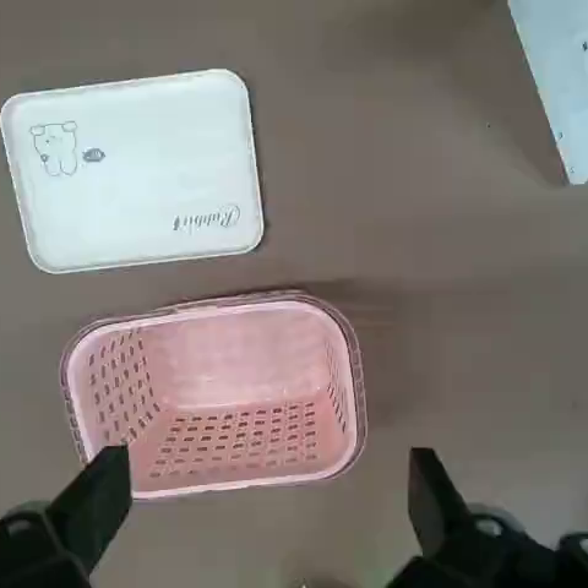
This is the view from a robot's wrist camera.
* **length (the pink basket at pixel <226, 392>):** 29.8 cm
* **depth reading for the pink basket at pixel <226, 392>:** 64.9 cm
